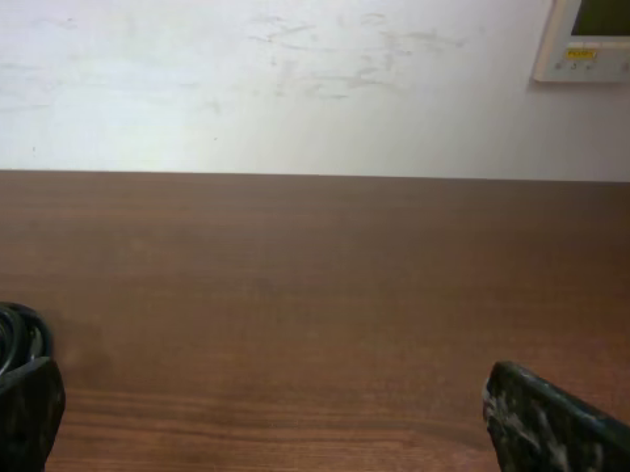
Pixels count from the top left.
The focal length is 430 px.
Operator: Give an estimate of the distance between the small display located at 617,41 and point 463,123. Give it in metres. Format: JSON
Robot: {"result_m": 0.198}
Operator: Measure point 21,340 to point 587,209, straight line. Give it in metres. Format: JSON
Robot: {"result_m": 0.659}
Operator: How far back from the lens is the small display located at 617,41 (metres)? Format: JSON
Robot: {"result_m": 0.570}
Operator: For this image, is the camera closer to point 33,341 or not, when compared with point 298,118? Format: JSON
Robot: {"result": true}
